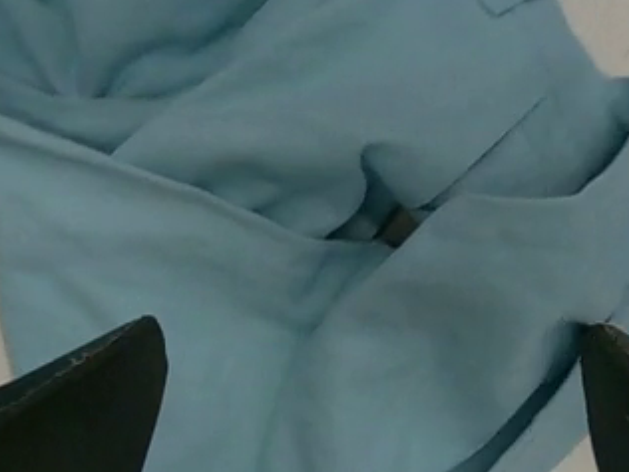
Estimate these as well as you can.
Tell me the distance from the camera to the surface at (x=544, y=419). (in inches) Digits only.
Answer: 14.9
Quick one: the surface at (x=255, y=409) nearer the lens than the surface at (x=130, y=397)?
Answer: no
what is distance of the surface at (x=466, y=230) to the camera
(in inches) Digits only.
Answer: 13.8
Depth estimate for the surface at (x=154, y=12), please. (in inches) Digits only.
Answer: 15.7
How much distance separates the camera from the surface at (x=48, y=273) (inches)? Digits only.
Answer: 15.3
What's the camera's distance to the surface at (x=28, y=259) (inches)? Digits only.
Answer: 15.2
Find the distance between the surface at (x=466, y=230) and the surface at (x=28, y=259). (in inches) Digits only.
Answer: 8.2
